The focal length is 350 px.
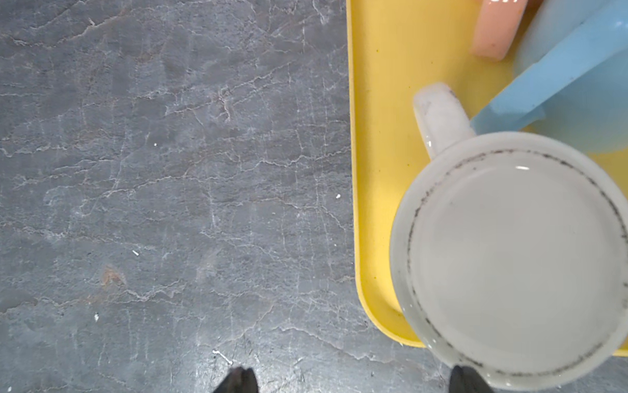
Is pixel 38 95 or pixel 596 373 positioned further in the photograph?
pixel 38 95

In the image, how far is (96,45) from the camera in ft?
0.911

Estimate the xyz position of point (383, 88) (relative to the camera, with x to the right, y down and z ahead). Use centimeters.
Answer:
(4.2, -6.1, 20.4)

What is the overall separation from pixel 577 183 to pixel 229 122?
20.0cm

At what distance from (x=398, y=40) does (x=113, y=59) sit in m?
0.209

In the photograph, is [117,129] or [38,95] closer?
[117,129]

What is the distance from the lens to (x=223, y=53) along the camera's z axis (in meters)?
0.243

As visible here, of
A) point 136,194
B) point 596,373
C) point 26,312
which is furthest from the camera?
point 26,312

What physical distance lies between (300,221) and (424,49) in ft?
0.404

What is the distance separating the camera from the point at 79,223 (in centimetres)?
27.6

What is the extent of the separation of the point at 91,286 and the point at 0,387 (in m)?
0.109

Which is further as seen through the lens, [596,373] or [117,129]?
[117,129]

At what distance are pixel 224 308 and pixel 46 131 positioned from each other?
0.193m

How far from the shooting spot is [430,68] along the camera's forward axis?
19.5 centimetres

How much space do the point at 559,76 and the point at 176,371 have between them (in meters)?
0.266

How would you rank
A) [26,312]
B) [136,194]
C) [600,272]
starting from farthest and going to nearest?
[26,312]
[136,194]
[600,272]

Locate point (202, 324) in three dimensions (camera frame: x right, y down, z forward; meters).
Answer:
(-0.072, 0.078, 0.242)

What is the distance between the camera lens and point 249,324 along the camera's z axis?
9.08 inches

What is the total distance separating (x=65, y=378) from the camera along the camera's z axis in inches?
10.85

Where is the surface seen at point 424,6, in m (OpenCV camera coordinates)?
(0.066, -0.106, 0.197)

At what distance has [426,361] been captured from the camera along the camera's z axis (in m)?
0.195

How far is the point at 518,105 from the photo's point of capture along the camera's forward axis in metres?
0.126

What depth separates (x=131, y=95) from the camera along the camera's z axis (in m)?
0.266
